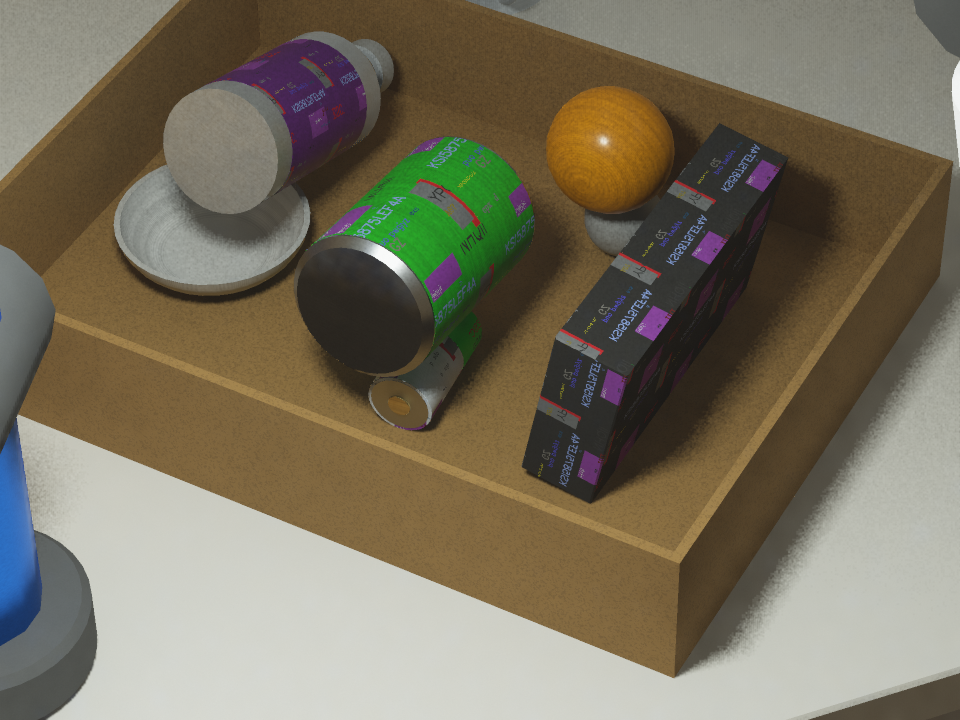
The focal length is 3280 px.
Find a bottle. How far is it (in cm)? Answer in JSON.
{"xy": [275, 119], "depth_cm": 155.9}
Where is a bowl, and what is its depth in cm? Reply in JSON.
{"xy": [206, 238], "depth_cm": 165.5}
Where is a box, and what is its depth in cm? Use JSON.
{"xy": [652, 313], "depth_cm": 148.1}
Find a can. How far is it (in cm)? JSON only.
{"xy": [414, 256], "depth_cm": 148.5}
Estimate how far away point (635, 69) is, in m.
1.65
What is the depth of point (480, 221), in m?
1.52
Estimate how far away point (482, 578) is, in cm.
147.5
